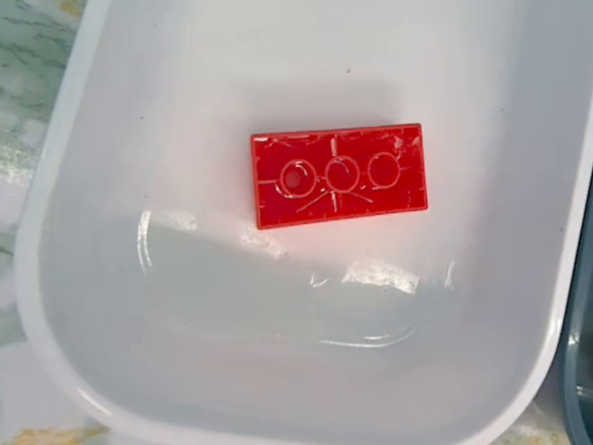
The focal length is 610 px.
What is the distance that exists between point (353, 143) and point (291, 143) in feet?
0.075

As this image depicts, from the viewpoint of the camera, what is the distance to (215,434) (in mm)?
185

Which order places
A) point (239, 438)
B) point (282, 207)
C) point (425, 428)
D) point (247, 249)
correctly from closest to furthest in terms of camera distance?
point (239, 438) < point (425, 428) < point (282, 207) < point (247, 249)

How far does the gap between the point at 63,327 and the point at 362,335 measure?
0.113 meters

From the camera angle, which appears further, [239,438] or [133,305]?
[133,305]

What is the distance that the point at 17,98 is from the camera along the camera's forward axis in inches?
9.38

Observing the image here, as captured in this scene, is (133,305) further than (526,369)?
Yes

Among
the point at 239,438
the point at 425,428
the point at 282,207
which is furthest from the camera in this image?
the point at 282,207

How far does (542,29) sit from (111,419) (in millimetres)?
201

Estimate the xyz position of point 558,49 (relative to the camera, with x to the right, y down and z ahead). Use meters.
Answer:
(0.104, -0.065, 0.221)

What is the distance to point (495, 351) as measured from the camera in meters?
0.219

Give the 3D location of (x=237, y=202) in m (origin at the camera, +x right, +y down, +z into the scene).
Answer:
(-0.019, -0.009, 0.245)

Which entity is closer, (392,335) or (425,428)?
(425,428)

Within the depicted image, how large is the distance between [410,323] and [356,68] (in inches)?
4.02

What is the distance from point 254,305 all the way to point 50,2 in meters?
0.127

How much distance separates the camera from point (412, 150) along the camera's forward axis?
0.756ft

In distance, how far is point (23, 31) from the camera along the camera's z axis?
0.237 meters

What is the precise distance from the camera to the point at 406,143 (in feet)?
0.756

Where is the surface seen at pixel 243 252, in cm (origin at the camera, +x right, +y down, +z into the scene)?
(-1.7, 0.9, 24.7)

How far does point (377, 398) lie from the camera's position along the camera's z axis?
0.231 m

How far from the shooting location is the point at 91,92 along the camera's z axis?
0.185 metres

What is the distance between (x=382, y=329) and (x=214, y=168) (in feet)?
0.297

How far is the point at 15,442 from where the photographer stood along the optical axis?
244mm
